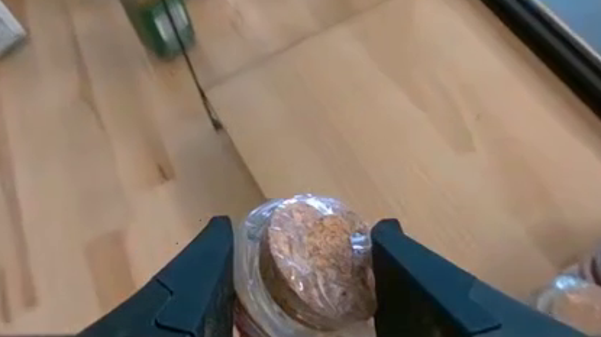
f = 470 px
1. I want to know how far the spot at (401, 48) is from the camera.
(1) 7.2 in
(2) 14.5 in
2
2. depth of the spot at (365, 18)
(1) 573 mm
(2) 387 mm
2
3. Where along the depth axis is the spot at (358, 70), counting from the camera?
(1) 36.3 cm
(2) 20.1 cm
1
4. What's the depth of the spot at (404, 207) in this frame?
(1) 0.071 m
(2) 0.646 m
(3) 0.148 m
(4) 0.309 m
4
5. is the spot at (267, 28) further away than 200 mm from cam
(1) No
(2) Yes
2
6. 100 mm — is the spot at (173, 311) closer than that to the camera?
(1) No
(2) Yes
2
